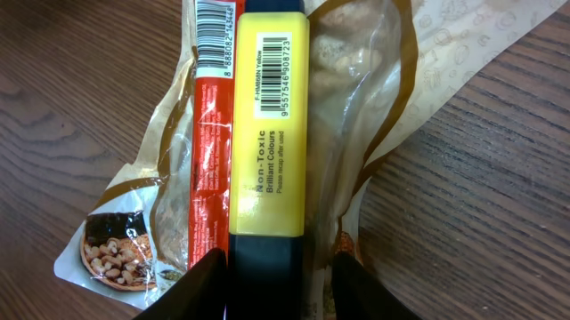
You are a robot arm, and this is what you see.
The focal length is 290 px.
In my own camera frame, to point at the yellow highlighter near [270, 116] I have to go up.
The gripper's remaining advance to be level with the yellow highlighter near [270, 116] is 1.7 cm.
The left-right offset of the yellow highlighter near [270, 116] with respect to the end effector is 0.4 cm to the left.
